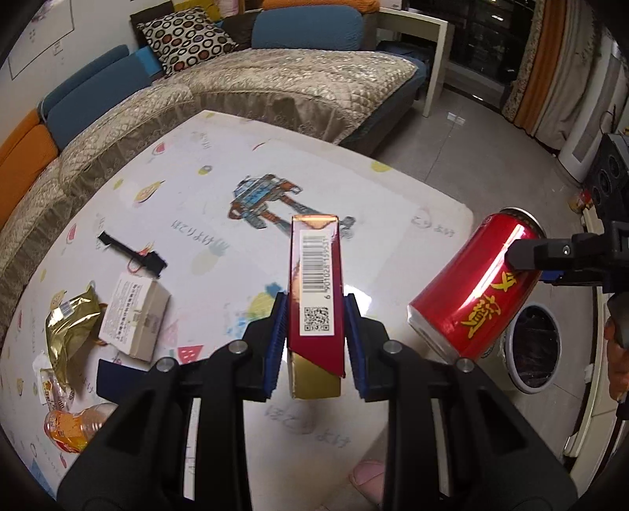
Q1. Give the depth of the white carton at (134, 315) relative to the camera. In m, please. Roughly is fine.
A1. 0.19 m.

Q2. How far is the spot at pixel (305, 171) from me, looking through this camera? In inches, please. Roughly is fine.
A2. 14 in.

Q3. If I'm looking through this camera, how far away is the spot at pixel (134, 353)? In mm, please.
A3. 179 mm.

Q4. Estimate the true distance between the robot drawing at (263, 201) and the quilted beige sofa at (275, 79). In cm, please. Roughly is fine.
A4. 64 cm.

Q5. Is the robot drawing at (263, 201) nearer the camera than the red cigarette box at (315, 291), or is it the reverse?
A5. The red cigarette box.

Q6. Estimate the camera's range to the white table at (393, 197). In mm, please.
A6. 335 mm.

